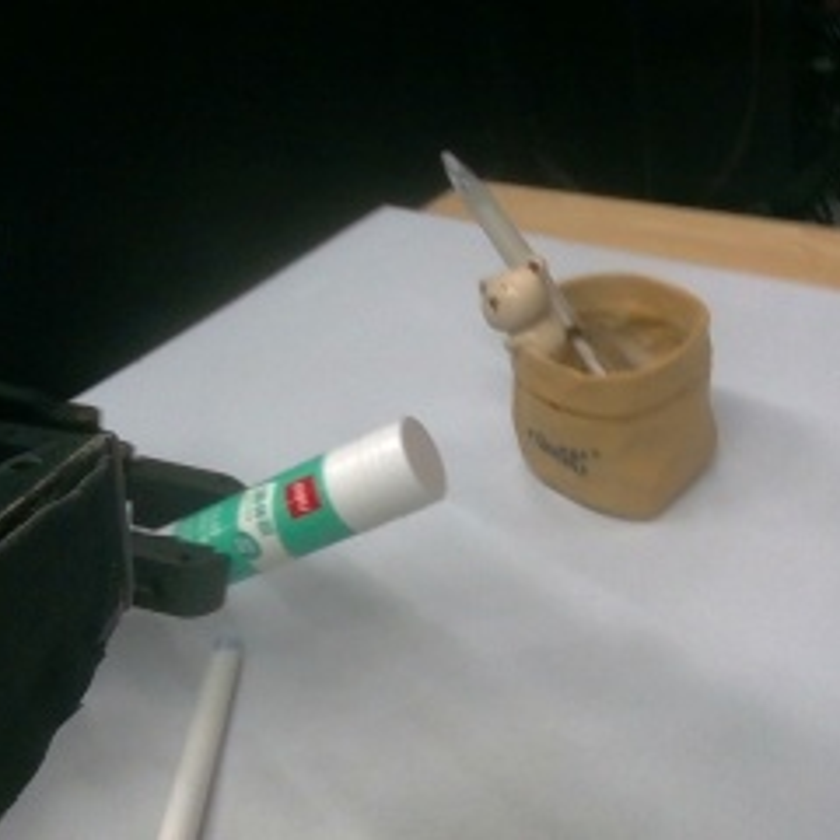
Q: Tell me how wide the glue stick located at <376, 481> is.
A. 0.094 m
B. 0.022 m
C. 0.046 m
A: B
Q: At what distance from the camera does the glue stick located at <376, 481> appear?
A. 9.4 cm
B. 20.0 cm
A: B
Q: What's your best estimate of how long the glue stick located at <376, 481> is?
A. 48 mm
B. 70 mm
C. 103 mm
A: B
